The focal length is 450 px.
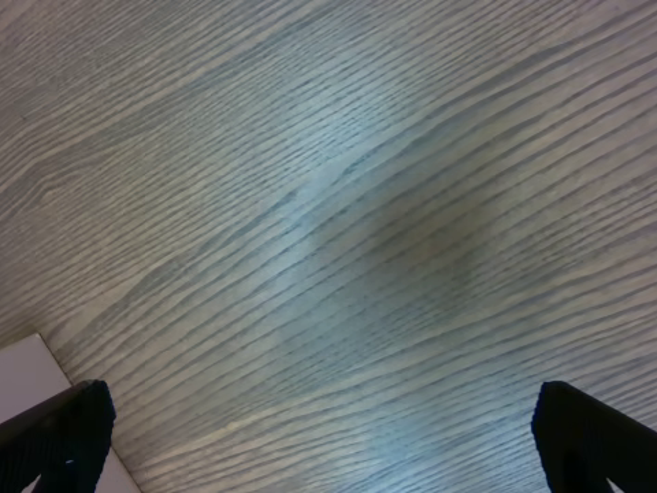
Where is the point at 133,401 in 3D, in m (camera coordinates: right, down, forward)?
(-0.141, 0.112, 0.315)

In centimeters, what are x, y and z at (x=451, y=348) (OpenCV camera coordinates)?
(7.7, 6.5, 28.3)

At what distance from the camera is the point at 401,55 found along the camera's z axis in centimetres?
25.9

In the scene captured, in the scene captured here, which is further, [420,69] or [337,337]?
[337,337]

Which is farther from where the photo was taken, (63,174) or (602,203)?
(63,174)

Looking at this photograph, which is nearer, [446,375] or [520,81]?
[520,81]

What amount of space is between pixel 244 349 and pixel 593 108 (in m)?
0.258

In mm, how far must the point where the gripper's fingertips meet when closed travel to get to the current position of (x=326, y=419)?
222

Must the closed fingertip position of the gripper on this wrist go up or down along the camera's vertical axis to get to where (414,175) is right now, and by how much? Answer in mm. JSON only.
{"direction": "up", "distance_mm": 77}

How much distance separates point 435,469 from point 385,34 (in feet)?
0.910

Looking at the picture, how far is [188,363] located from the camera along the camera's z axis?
30.5 centimetres

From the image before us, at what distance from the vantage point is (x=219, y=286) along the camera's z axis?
294 millimetres

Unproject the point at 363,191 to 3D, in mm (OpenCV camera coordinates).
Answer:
(21, -34, 274)

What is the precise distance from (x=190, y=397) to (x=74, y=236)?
0.138 metres

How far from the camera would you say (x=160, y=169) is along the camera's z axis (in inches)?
11.22

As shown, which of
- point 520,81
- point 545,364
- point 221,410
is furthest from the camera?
point 221,410

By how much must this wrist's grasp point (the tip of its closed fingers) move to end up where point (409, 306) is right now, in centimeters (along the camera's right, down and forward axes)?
(5.4, 0.3, 18.7)

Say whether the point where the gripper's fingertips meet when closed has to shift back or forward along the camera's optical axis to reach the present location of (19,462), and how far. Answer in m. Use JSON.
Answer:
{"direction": "back", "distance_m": 0.027}

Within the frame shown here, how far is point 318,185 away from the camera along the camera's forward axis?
27.6 centimetres

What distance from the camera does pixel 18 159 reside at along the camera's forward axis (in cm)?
29.5

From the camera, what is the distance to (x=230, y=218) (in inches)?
11.23

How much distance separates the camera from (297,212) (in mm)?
280

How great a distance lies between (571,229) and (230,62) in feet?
0.747

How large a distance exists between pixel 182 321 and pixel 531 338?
22.6cm

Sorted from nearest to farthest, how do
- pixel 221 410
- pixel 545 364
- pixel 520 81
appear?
pixel 520 81 < pixel 545 364 < pixel 221 410

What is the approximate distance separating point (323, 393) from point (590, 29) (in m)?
0.269

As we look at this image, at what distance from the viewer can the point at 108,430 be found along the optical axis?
9.6 centimetres
